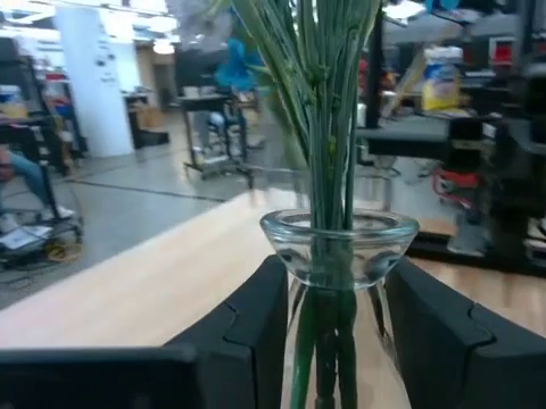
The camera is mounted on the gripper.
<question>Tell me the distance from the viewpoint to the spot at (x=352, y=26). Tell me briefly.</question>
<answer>10.8 cm or so.</answer>
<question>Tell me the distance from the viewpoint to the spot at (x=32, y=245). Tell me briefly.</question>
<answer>254.5 cm or so.</answer>
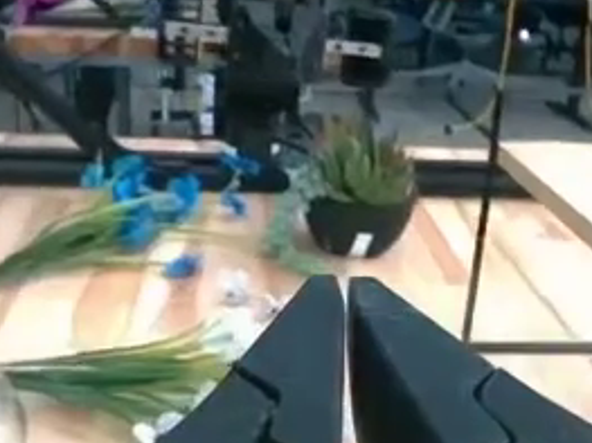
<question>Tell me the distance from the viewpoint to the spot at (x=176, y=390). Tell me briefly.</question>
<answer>40.9 cm or so.</answer>
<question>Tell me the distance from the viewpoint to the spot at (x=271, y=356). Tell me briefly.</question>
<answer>7.9 cm or so.</answer>
